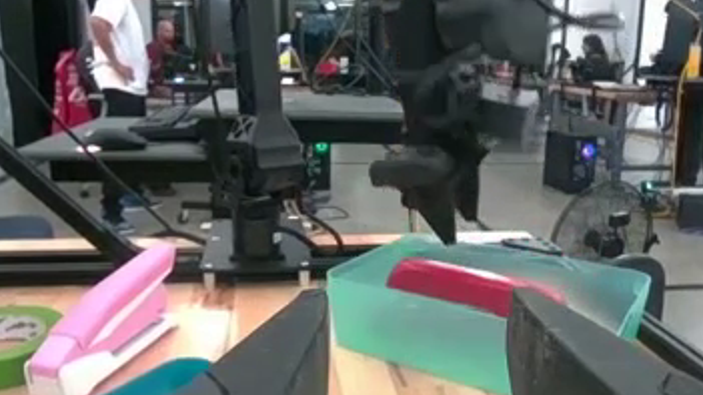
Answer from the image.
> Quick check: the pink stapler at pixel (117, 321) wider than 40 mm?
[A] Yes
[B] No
[A]
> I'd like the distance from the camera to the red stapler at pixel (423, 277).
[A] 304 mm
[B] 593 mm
[B]
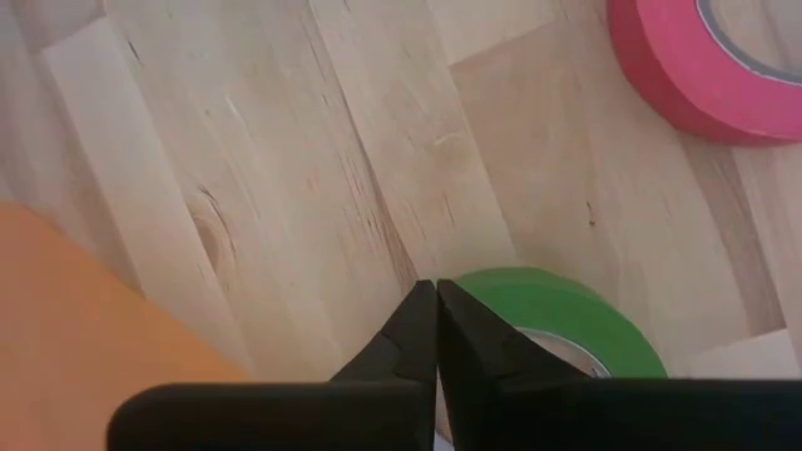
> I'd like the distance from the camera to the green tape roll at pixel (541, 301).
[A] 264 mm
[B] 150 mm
[B]
